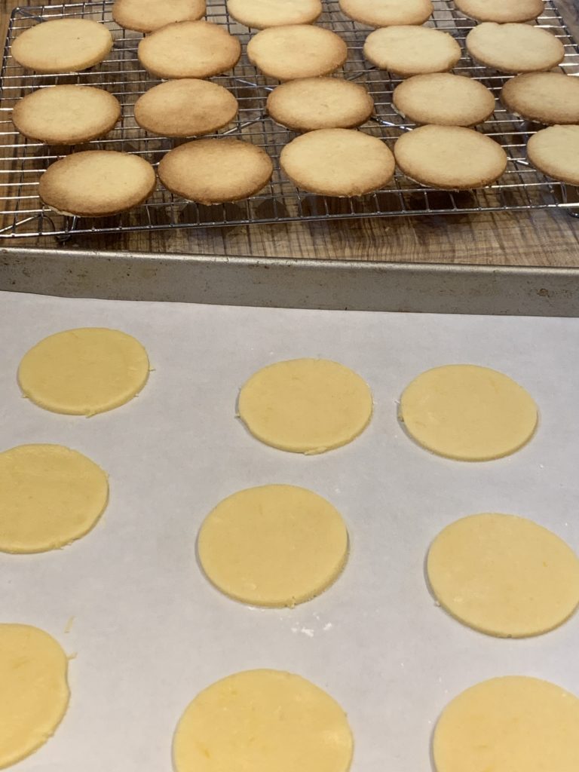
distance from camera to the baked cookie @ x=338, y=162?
Estimated at 76.5 cm.

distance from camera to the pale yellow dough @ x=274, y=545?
Estimated at 58.9 cm.

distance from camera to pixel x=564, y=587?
Estimated at 57.5 cm.

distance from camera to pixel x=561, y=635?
Estimated at 56.4 cm.

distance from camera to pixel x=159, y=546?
Estimated at 58.8 cm.

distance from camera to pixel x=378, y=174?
Estimated at 75.8 cm.

